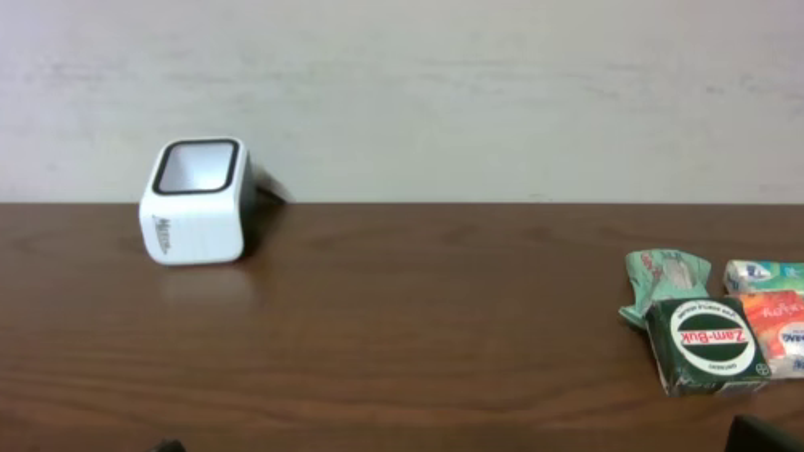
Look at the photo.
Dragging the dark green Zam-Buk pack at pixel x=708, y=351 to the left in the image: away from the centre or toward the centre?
toward the centre

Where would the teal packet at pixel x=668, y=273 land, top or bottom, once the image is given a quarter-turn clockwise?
bottom

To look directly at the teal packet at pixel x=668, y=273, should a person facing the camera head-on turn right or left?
left

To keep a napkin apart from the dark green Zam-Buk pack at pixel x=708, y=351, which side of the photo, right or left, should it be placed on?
left

